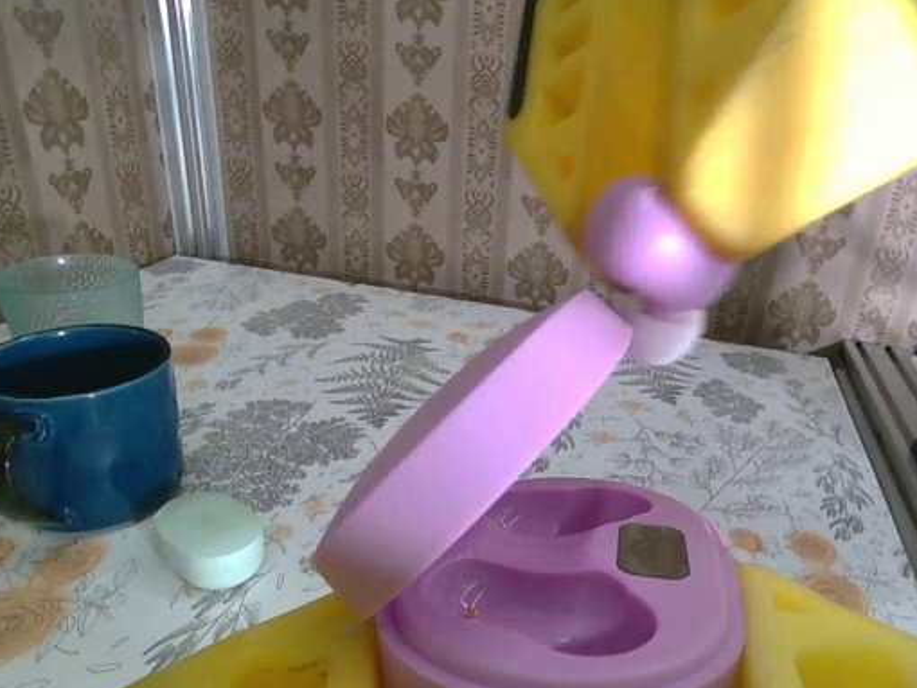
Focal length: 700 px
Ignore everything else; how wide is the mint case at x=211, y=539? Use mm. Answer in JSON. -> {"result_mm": 51}
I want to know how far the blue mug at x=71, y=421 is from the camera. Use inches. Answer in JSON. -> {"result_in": 13.0}
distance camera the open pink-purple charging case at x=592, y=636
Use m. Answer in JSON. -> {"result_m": 0.073}
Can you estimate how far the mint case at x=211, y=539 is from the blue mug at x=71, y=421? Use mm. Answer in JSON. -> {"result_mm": 87}
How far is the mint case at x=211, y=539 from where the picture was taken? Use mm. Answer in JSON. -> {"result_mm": 335}
